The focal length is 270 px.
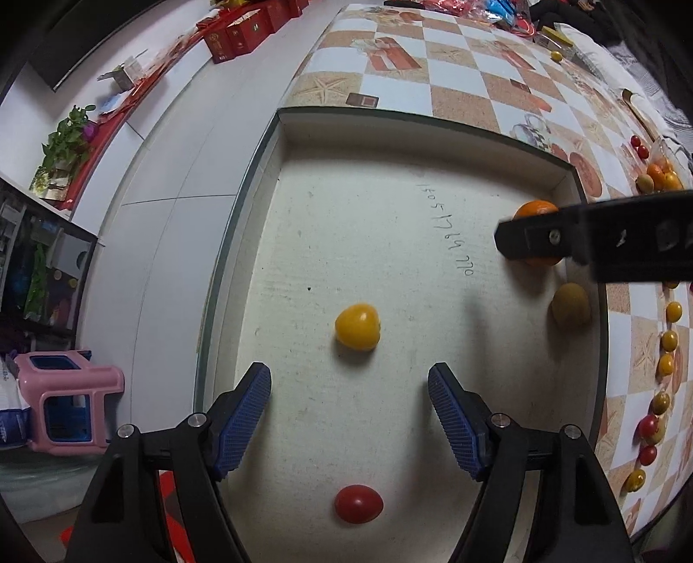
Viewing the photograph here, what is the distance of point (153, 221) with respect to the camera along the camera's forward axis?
2.827ft

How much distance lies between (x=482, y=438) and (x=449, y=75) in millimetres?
309

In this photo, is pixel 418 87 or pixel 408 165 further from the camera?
pixel 418 87

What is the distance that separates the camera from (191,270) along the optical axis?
2.610 ft

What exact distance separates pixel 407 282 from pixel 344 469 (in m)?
0.107

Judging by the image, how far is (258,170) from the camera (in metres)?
0.134

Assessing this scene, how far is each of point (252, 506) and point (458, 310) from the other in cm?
16.9

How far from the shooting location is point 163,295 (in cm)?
78.5

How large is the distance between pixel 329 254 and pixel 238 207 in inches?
2.21

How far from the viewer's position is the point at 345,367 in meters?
0.133

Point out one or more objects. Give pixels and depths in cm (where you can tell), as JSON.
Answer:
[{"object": "glossy checkered orange-and-white tabletop", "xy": [477, 69]}, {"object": "small yellow tomato-like fruit", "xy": [357, 326], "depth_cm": 11.8}, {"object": "dull olive-yellow round fruit", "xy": [571, 304], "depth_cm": 11.4}, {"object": "small red cherry tomato", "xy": [358, 503], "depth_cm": 9.9}, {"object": "round orange mandarin", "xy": [535, 208]}]

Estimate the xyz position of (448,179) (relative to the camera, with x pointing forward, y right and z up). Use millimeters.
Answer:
(155, 65, 76)

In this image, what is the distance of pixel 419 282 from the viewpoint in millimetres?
141

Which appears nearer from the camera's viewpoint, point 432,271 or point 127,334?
point 432,271

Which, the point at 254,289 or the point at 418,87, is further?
the point at 418,87

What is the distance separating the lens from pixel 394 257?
0.473ft

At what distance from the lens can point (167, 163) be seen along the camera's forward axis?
3.053ft

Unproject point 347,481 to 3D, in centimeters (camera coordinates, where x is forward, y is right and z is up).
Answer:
(11.9, -0.1, -10.0)
